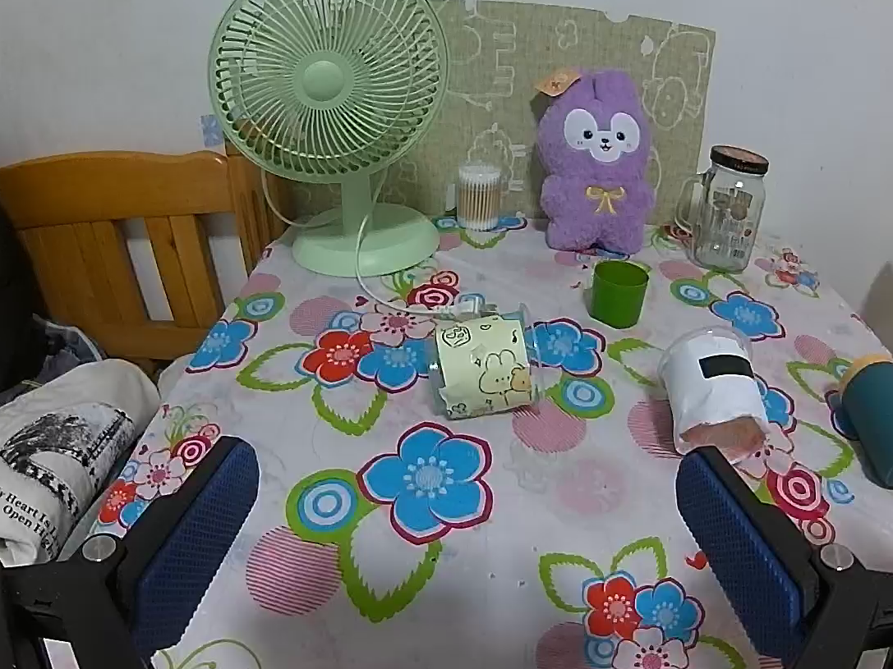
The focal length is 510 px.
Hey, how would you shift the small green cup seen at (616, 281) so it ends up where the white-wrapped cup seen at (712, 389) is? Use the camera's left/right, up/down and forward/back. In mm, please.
13 mm right / 74 mm down / 179 mm back
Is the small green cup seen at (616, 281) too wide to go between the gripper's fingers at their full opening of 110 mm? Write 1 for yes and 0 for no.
0
